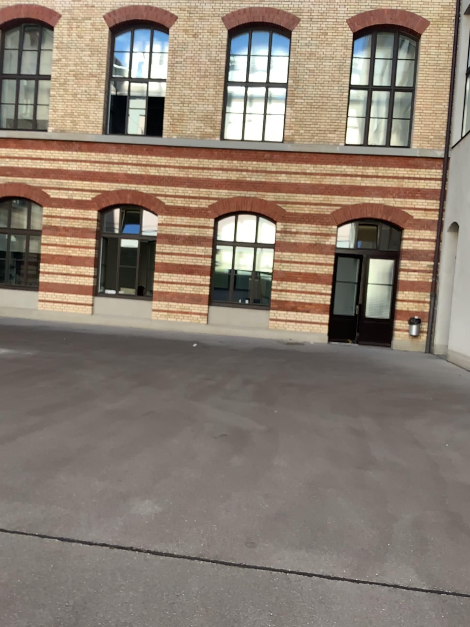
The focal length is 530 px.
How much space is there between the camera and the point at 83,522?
9.20 feet

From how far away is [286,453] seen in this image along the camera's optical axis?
14.2 feet

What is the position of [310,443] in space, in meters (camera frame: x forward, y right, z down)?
(4.64, 0.66, 1.16)

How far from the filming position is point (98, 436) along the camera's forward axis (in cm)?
445

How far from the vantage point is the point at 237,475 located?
3.73m

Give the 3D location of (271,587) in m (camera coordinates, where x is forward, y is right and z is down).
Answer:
(2.34, 0.16, 1.23)

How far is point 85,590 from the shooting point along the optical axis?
220cm

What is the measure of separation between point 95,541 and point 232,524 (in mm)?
756

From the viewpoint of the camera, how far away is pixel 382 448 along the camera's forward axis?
4668 millimetres

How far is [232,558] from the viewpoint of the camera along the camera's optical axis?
8.38 feet

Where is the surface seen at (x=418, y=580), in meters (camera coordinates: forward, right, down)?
(2.48, 0.86, 1.27)

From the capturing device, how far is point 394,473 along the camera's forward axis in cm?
405

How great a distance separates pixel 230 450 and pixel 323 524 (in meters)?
1.39

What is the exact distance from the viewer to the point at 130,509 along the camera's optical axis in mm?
3010
